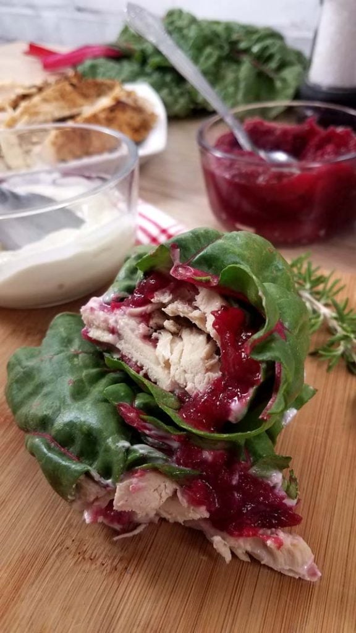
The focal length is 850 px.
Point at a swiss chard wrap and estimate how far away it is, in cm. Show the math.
Location: (176, 395)
Opposite edges: (169, 520), (191, 231)
Size in pixels = sqrt((191 - 169)**2 + (520 - 231)**2) = 290 px
Physical size ~ 12.4 cm
Depth = focal length * physical size / size in pixels = 850 * 12.4 / 290 = 36.3 cm
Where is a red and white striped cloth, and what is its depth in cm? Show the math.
Location: (155, 225)
Opposite edges: (137, 216), (178, 234)
Size in pixels = sqrt((178 - 137)**2 + (234 - 216)**2) = 45 px
Physical size ~ 2.7 cm
Depth = focal length * physical size / size in pixels = 850 * 2.7 / 45 = 51.0 cm
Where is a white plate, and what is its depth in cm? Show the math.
Location: (159, 125)
Opposite edges: (146, 83), (156, 153)
Size in pixels = sqrt((156 - 146)**2 + (153 - 83)**2) = 71 px
Physical size ~ 5.1 cm
Depth = focal length * physical size / size in pixels = 850 * 5.1 / 71 = 61.1 cm
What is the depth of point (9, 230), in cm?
45.1
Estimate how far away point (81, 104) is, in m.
0.618
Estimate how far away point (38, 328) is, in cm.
45.7
